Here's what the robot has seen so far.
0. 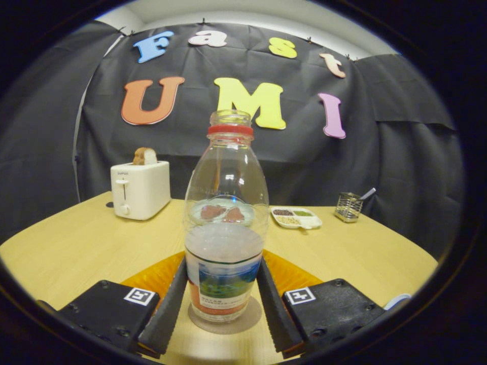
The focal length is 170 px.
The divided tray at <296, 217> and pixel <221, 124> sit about 47.6 centimetres from each other.
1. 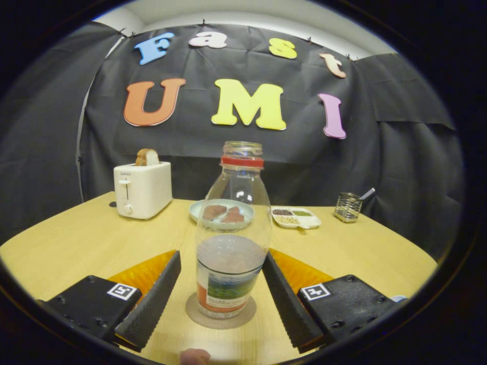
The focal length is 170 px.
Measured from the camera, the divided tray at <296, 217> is 50.9 centimetres away.
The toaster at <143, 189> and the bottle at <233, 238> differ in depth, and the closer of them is the bottle.
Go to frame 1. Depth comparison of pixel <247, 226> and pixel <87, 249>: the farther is pixel <87, 249>.
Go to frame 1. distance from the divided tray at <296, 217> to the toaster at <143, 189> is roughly 46.3 centimetres
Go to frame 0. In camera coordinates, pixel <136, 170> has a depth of 34.4 centimetres.
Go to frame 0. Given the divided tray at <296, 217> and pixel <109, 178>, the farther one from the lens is pixel <109, 178>.
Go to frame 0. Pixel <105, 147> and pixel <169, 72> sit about 54.1 centimetres from each other.
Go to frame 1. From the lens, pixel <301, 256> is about 30.0 centimetres away.
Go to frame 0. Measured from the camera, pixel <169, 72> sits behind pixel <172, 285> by 52.6 centimetres.
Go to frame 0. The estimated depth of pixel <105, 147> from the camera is 56.9 centimetres.
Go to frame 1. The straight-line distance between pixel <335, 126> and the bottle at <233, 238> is 96.3 centimetres.
